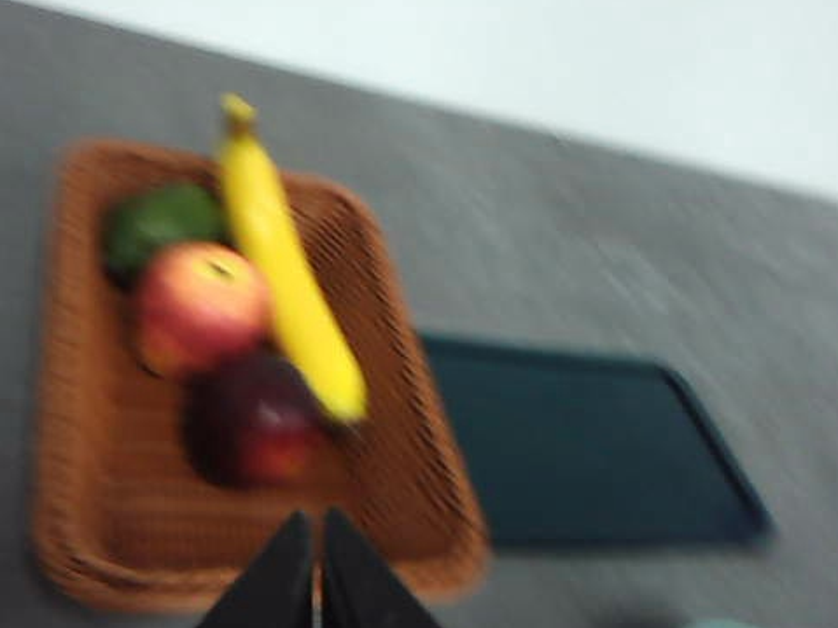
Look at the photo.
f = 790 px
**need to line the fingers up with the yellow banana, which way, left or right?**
Left.

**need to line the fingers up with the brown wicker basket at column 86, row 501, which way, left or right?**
Left.

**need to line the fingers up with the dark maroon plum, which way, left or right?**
Left.

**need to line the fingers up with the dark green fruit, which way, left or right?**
Left.

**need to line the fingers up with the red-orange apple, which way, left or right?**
Left.

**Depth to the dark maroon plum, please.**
36 cm.

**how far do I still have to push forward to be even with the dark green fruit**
32 cm.

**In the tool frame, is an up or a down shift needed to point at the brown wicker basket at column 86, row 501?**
Down.

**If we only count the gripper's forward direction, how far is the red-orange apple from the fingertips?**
26 cm.

